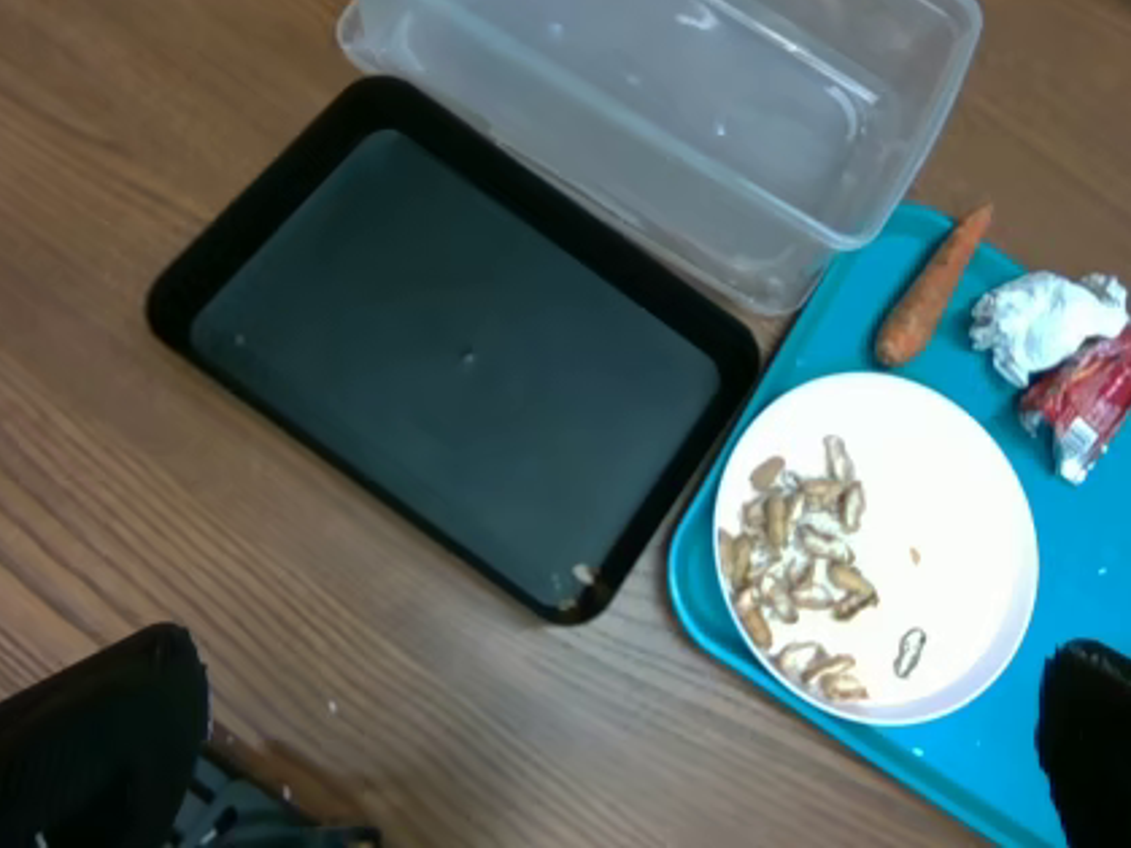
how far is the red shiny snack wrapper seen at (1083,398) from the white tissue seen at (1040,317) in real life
0.055 m.
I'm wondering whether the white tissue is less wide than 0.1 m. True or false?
True.
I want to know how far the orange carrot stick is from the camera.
0.505 m.
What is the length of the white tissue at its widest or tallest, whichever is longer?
0.089 m.
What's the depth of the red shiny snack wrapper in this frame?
0.514 m.
